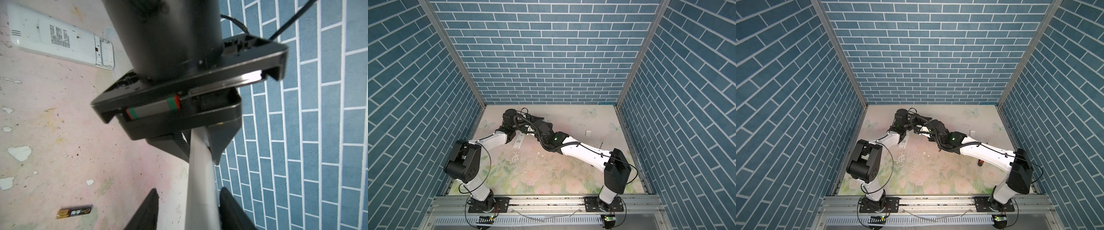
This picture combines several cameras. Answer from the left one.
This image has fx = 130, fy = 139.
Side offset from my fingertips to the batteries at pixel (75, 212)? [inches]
For the batteries at pixel (75, 212): 7.1 in left.
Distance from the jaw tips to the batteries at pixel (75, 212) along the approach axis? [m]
The batteries at pixel (75, 212): 0.065 m.
